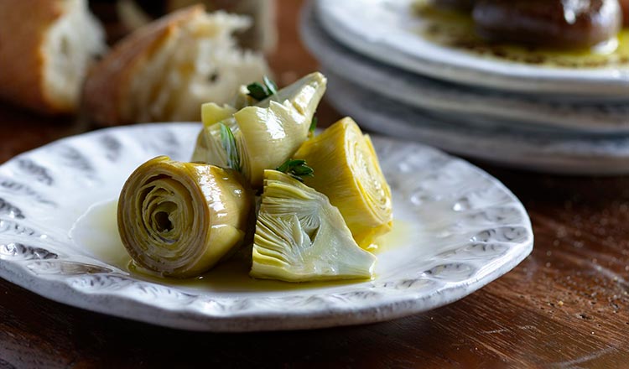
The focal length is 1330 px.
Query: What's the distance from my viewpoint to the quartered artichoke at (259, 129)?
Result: 41.9 centimetres
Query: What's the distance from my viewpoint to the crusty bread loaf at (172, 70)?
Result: 62.0 centimetres
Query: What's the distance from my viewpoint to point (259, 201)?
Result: 42.4 centimetres
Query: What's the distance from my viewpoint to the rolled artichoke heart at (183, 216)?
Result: 40.8 centimetres
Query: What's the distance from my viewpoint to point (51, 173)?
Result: 47.8 centimetres
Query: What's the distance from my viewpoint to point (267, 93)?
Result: 44.9 centimetres
